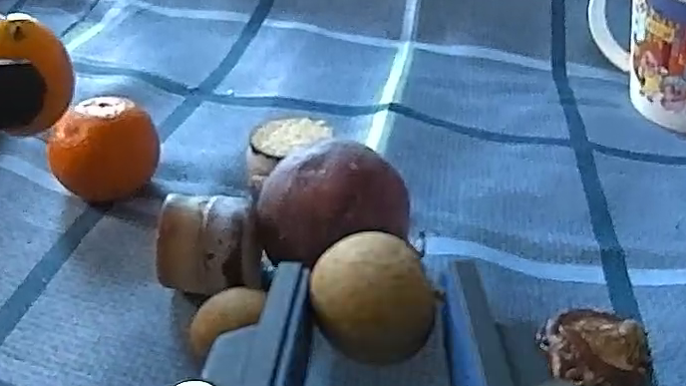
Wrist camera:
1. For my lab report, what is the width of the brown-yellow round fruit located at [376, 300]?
2 cm
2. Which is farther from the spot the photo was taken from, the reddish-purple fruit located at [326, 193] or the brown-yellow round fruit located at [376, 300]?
The reddish-purple fruit
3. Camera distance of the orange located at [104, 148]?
22 cm
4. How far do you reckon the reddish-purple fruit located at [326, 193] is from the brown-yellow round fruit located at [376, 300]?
8 cm
